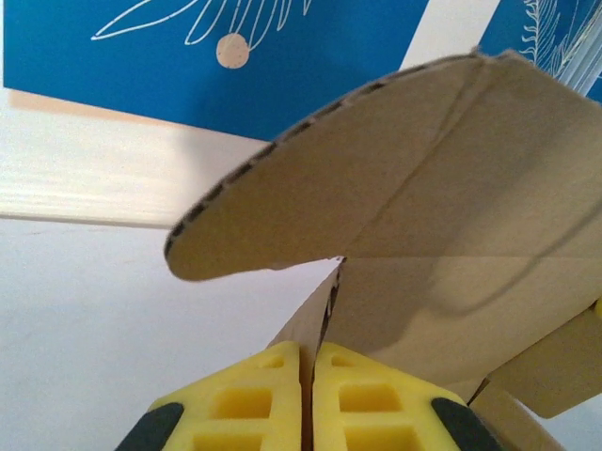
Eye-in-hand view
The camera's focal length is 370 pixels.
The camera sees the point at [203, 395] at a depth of 0.067 m.
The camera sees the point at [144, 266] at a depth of 0.373 m.
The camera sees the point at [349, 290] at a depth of 0.098 m.
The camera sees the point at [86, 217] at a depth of 0.408 m.
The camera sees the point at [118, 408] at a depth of 0.241 m.
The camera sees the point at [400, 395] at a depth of 0.066 m.
